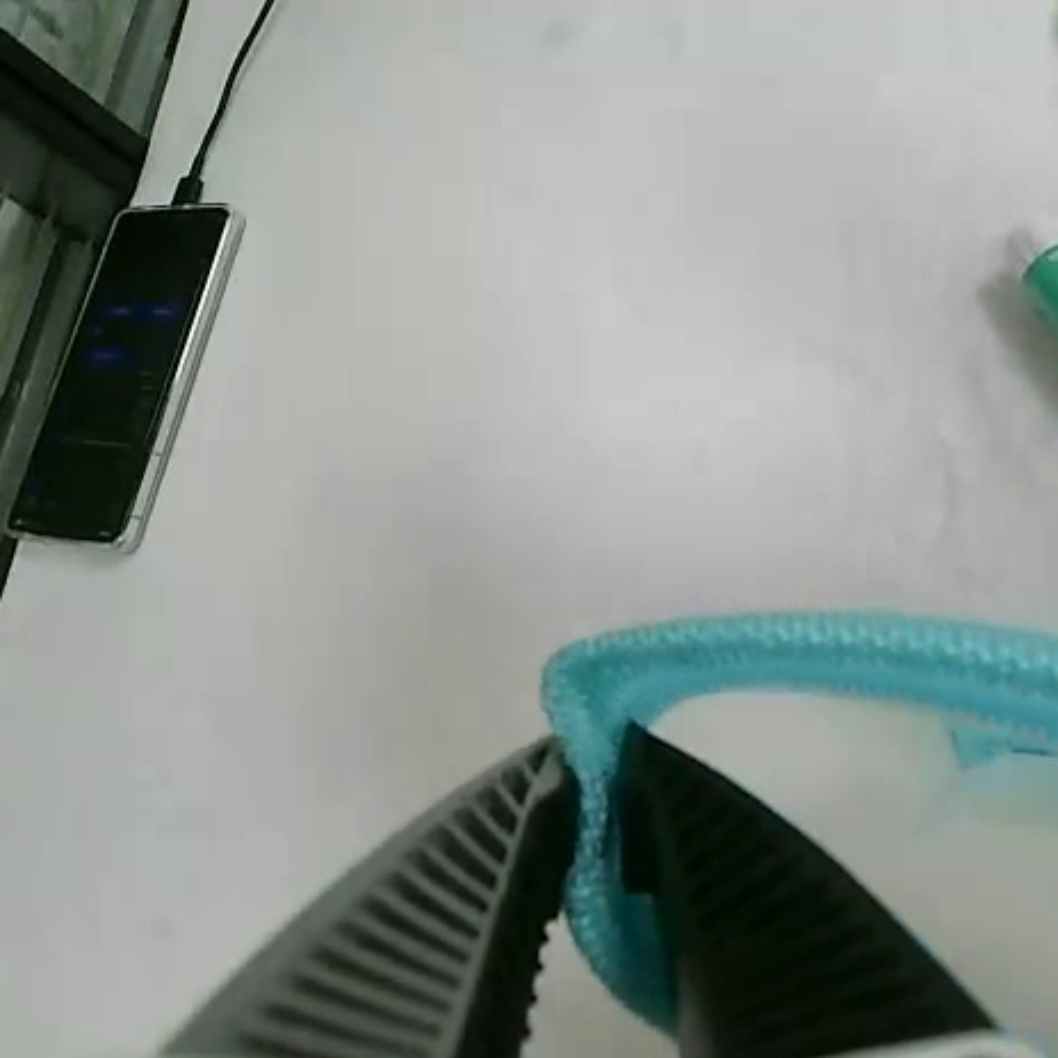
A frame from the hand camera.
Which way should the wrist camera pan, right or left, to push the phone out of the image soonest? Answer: right
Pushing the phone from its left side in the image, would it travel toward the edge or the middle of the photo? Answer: the middle
